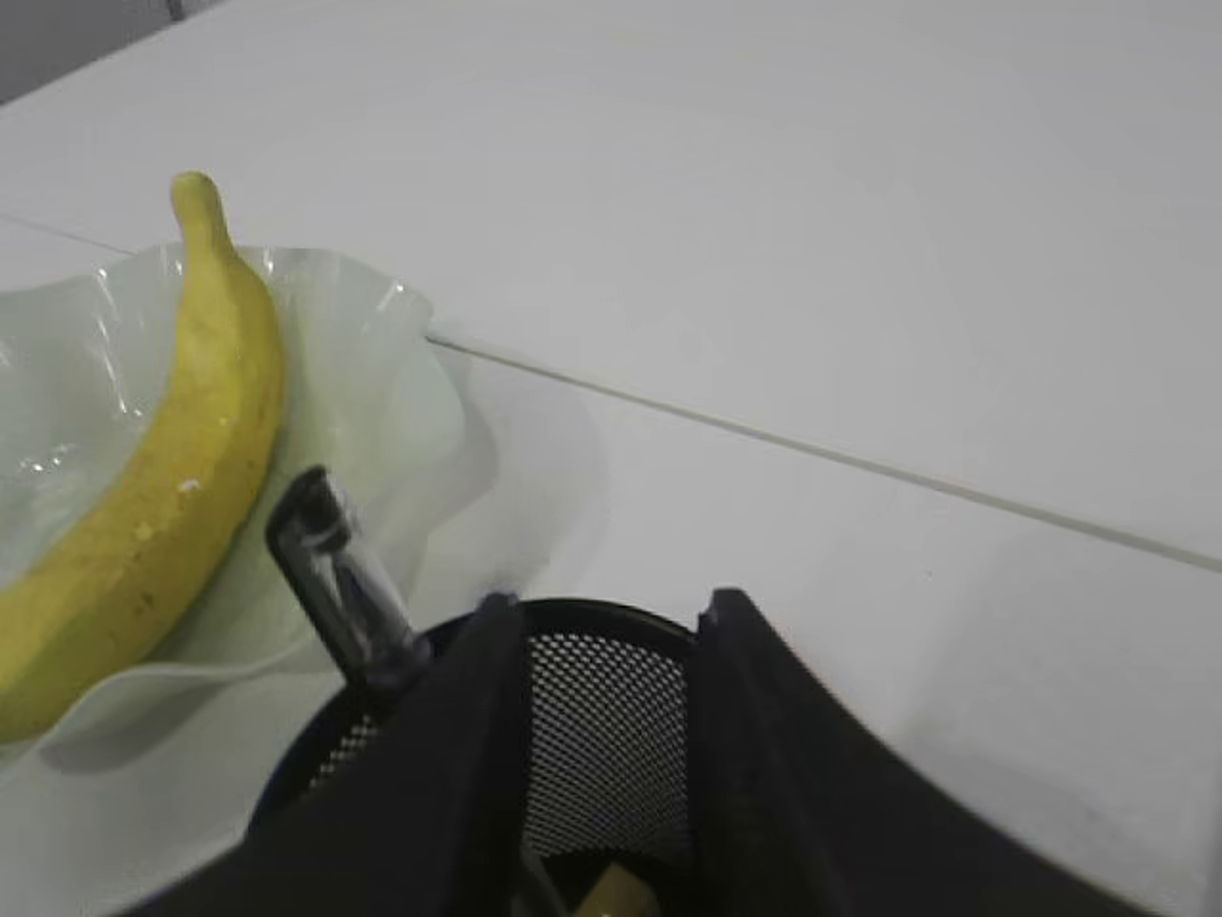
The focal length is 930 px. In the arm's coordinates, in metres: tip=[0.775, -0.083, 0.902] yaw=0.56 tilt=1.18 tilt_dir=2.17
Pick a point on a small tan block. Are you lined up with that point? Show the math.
Small tan block: at (623, 887)
Going straight down, the gripper lands at: (646, 901)
Offset right in the image ≈ -0.004 m
Offset up in the image ≈ 0.003 m
Image right, in the arm's axes = (cos(yaw), sin(yaw)) = (cos(0.56), sin(0.56)) = (0.847, 0.531)
Image up, in the arm's axes = (-sin(yaw), cos(yaw)) = (-0.531, 0.847)
Move = offset right * image right + offset up * image up = -0.004 * (0.847, 0.531) + 0.003 * (-0.531, 0.847) = (-0.005, 0.000) m
New position = tip + move = (0.775, -0.083) + (-0.005, 0.000) = (0.770, -0.083) m
Distance to move = sqrt((-0.005)^2 + 0.000^2) = 0.005 m
Lined up (within 0.02 m)? 0.005 < 0.02, so yes
